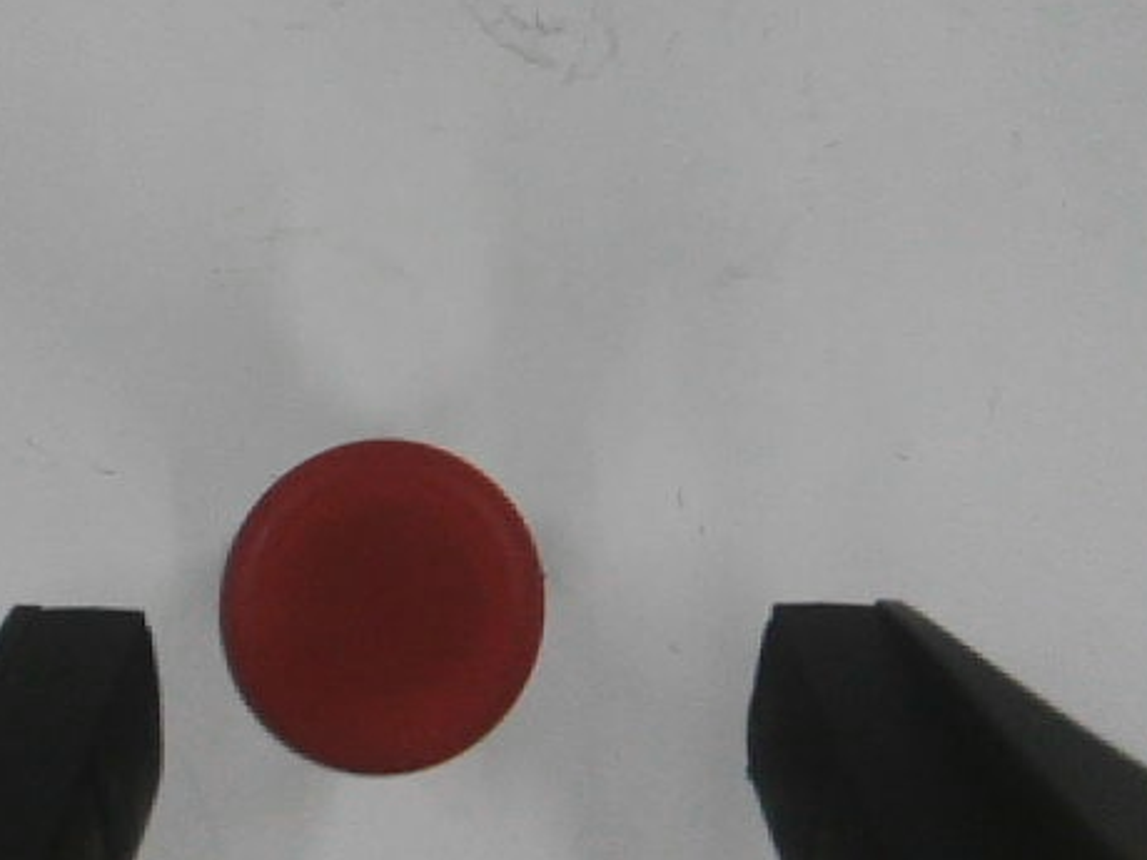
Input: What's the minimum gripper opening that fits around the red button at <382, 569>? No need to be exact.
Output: approx. 4 cm
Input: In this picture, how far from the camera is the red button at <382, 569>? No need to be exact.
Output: approx. 15 cm
